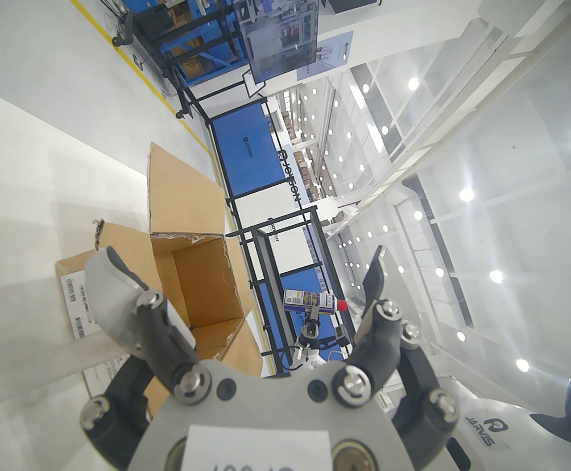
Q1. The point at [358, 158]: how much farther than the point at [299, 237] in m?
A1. By about 2.14 m.

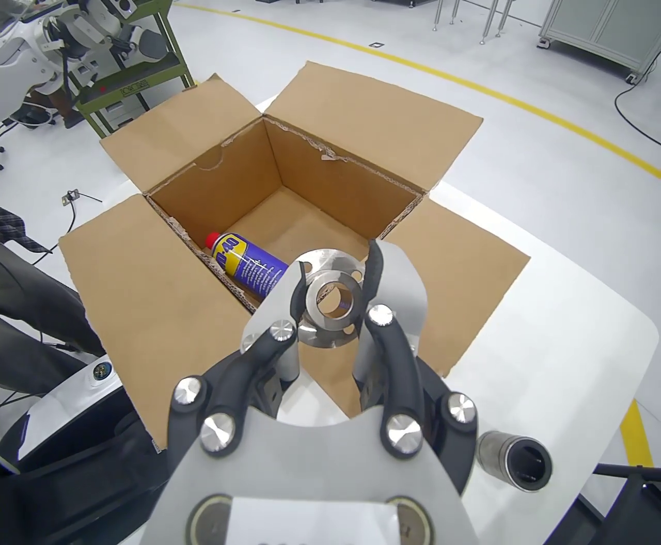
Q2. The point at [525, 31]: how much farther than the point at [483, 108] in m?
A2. By about 0.58 m.

